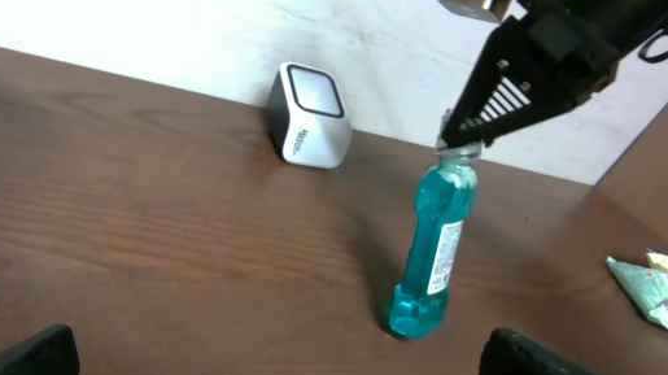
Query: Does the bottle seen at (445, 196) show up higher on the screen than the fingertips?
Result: yes
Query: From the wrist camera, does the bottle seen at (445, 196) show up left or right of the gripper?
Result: right
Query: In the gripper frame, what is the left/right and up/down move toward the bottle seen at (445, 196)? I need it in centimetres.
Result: right by 12.1 cm and down by 5.7 cm
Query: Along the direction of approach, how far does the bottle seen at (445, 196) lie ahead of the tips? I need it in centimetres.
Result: ~20.3 cm
